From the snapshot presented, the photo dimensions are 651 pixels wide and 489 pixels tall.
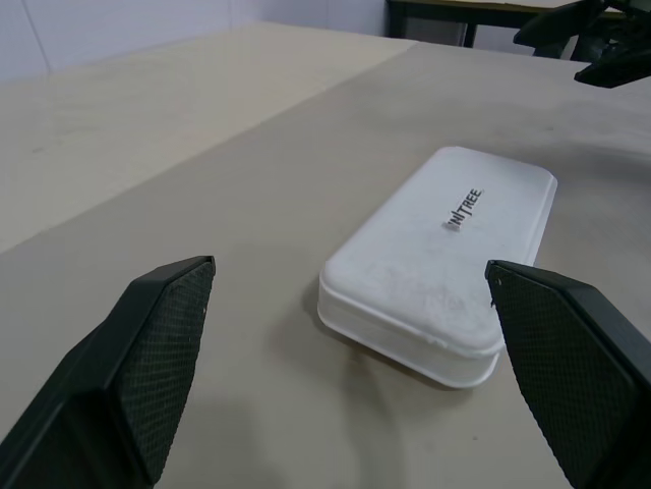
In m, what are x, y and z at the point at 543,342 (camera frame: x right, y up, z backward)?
(0.043, -0.019, -0.078)

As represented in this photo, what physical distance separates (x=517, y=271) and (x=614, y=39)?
295 millimetres

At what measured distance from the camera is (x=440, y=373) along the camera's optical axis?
0.166 m

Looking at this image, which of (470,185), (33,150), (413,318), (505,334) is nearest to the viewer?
(505,334)

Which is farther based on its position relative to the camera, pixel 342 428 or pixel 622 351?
pixel 342 428

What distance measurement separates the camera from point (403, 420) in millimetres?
166

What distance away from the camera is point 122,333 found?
0.063m

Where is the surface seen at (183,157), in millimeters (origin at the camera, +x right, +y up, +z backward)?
(-134, 85, -379)

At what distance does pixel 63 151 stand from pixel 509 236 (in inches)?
16.15

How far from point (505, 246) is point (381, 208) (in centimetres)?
7.0

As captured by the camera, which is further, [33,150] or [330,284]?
[33,150]

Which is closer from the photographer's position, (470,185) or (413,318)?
(413,318)

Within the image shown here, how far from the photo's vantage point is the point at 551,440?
0.074 meters

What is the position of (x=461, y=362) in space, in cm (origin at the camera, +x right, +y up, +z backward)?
(5.3, -4.5, -15.7)

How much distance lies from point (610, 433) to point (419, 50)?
834mm

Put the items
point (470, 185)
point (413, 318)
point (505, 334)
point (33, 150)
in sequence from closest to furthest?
point (505, 334) → point (413, 318) → point (470, 185) → point (33, 150)

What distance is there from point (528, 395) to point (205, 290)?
7.6 cm

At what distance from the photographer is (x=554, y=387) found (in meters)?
0.074

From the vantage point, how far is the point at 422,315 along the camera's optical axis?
16.2 cm

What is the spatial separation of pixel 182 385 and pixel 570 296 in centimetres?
7.5

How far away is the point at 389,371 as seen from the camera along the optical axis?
7.21 inches

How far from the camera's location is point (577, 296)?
72 mm

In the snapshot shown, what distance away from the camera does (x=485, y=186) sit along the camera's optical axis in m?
0.260
